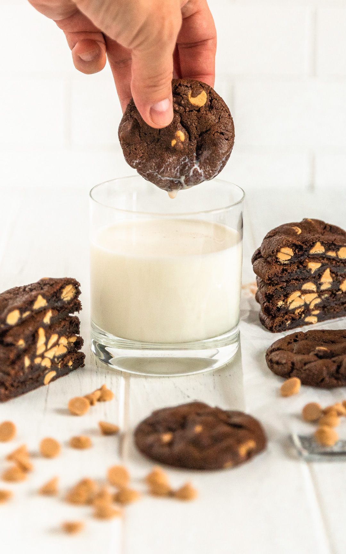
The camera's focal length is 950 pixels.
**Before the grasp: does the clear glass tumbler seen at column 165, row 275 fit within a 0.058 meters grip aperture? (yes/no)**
no

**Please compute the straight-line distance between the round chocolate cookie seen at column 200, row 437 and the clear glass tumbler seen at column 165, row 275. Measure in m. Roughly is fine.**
That's roughly 0.09 meters.

